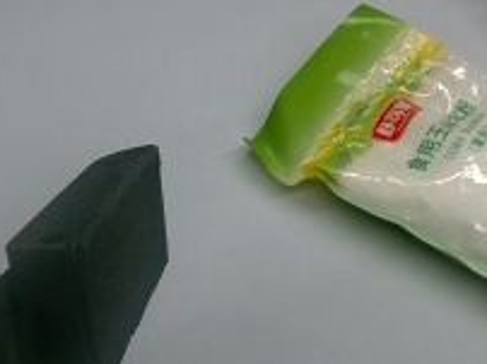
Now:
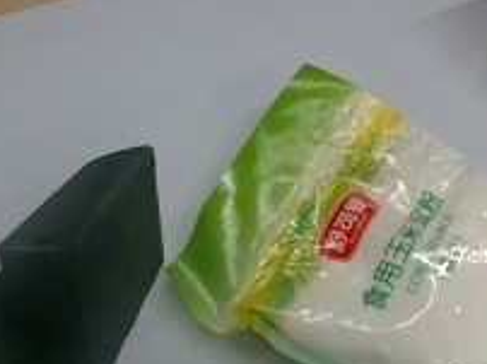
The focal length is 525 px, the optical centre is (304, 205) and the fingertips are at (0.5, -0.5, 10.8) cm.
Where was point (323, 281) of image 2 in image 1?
[375, 153]
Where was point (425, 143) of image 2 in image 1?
[463, 67]
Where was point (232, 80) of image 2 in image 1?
[293, 30]
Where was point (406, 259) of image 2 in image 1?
[444, 138]
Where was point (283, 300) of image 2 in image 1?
[342, 163]
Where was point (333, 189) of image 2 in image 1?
[384, 95]
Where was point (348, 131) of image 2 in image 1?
[396, 56]
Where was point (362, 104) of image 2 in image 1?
[409, 37]
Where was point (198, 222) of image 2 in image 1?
[270, 113]
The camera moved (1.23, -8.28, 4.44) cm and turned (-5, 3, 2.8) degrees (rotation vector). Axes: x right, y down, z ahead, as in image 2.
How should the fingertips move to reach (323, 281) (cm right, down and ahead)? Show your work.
Same point in image 1: (375, 153)
Lens distortion: small
Corrected for the turn = (375, 153) rotated by (5, -3, -2.8) degrees = (344, 104)
Parallax in y = 104 - 281 = -177 px
Pixels from centre = 104 - 205 = -101 px
Depth = (focal length * move down - pixels from centre * move ahead) / parallax = (525 * (-8.28) - (-101) * 4.44) / (-177) = (-4347 - (-448.44)) / (-177) = -3898.56 / (-177) = 22.0 cm
Right of the camera = (x - centre x) * depth / focal length = (323 - 304) * 22.0 / 525 = 0.8 cm
Down from the camera = (y - centre y) * depth / focal length = (281 - 205) * 22.0 / 525 = 3.2 cm
Offset = (right, down, depth) - fingertips = (0.8, 3.2, 22.0) - (0.5, -0.5, 10.8) = (0.3, 3.7, 11.2) cm
Would closing now pinch that exact spot? no
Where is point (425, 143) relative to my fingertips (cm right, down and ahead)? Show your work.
Same point in image 1: (463, 67)
Lens distortion: small
Corrected for the turn = (463, 67) rotated by (5, -3, -2.8) degrees = (429, 12)
Parallax in y = 12 - 143 = -131 px
Pixels from centre = 12 - 205 = -193 px
Depth = (focal length * move down - pixels from centre * move ahead) / parallax = (525 * (-8.28) - (-193) * 4.44) / (-131) = (-4347 - (-856.92)) / (-131) = -3490.08 / (-131) = 26.6 cm
Right of the camera = (x - centre x) * depth / focal length = (425 - 304) * 26.6 / 525 = 6.1 cm
Down from the camera = (y - centre y) * depth / focal length = (143 - 205) * 26.6 / 525 = -3.1 cm
Offset = (right, down, depth) - fingertips = (6.1, -3.1, 26.6) - (0.5, -0.5, 10.8) = (5.6, -2.6, 15.8) cm
Would closing now pinch that exact spot? no
